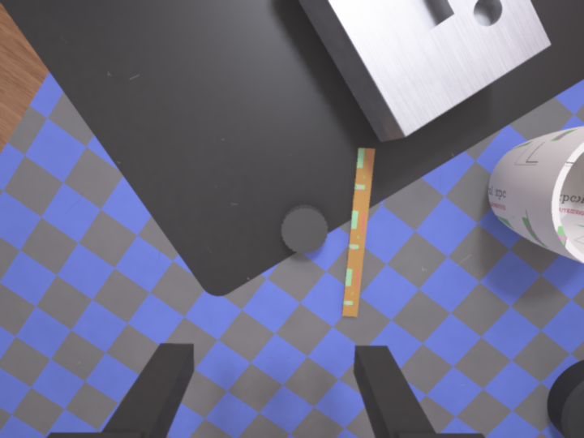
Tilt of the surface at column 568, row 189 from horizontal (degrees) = 0
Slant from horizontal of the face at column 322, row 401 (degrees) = 0
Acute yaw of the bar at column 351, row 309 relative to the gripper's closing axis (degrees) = 88
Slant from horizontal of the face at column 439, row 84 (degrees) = 0
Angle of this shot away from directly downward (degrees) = 10
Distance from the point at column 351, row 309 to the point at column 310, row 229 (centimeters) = 8.6
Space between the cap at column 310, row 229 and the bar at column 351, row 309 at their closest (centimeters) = 2.1
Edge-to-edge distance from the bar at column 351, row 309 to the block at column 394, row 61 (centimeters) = 0.8
